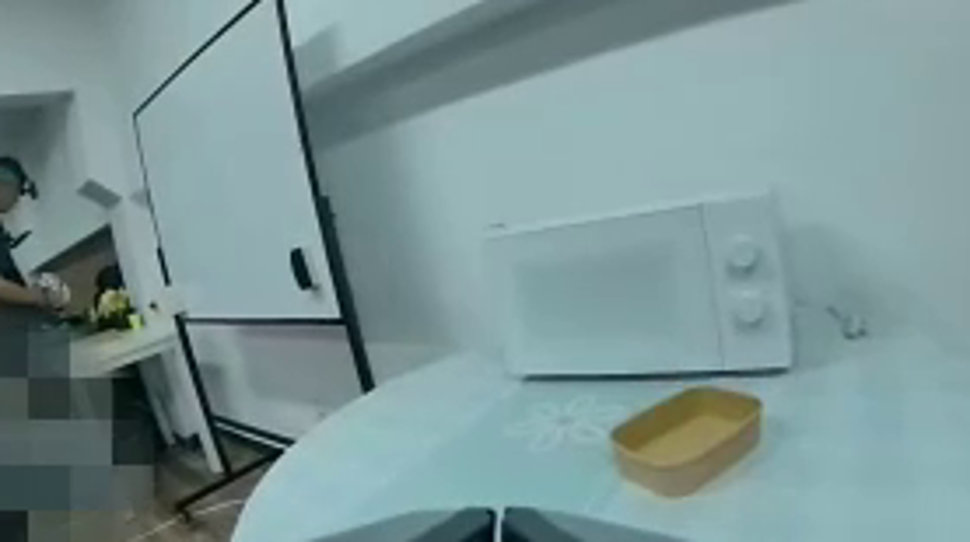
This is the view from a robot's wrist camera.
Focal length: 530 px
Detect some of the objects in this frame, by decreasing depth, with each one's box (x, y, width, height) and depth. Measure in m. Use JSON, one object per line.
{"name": "white microwave oven", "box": [487, 192, 304, 186], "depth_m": 0.703}
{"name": "yellow rectangular container", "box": [613, 388, 150, 109], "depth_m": 0.577}

